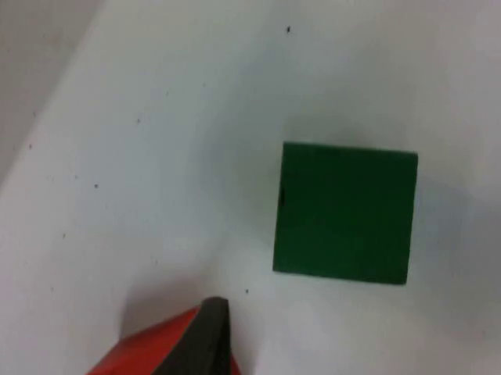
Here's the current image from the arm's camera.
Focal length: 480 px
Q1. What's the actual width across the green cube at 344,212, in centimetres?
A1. 4.9 centimetres.

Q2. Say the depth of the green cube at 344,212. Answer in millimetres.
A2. 175 millimetres.

